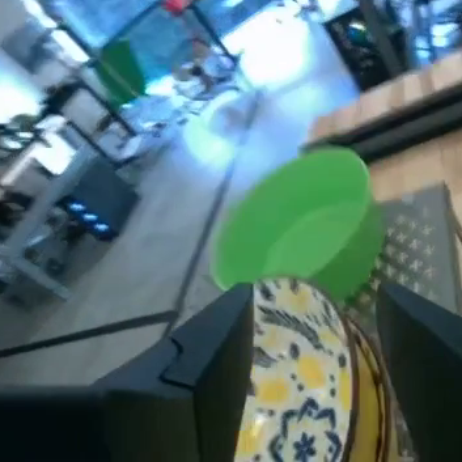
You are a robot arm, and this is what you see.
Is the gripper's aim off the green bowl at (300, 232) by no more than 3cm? No
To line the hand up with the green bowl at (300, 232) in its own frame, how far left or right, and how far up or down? Right: 0.4cm, down: 4.9cm
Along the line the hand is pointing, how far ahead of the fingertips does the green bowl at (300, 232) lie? 18.7cm
